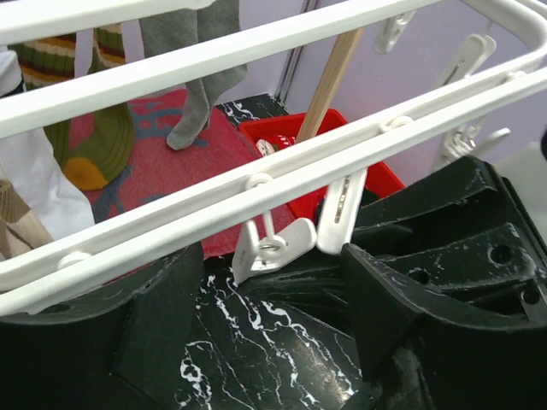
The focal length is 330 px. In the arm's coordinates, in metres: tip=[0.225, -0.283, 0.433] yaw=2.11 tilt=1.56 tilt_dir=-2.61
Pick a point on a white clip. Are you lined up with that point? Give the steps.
White clip: at (276, 248)
Spot straight below the gripper: (266, 258)
Offset right in the image: about 0.003 m
Offset up in the image: about 0.005 m
Image right, in the arm's axes = (cos(yaw), sin(yaw)) = (cos(2.11), sin(2.11)) = (-0.513, 0.858)
Image up, in the arm's axes = (-sin(yaw), cos(yaw)) = (-0.858, -0.513)
Move = offset right * image right + offset up * image up = 0.003 * (-0.513, 0.858) + 0.005 * (-0.858, -0.513) = (-0.006, 0.000) m
Goal = tip + move = (0.225, -0.283) + (-0.006, 0.000) = (0.219, -0.283) m
Length of the move = sqrt((-0.006)^2 + 0.000^2) = 0.006 m
Lined up (within 0.02 m)? 0.006 < 0.02, so yes
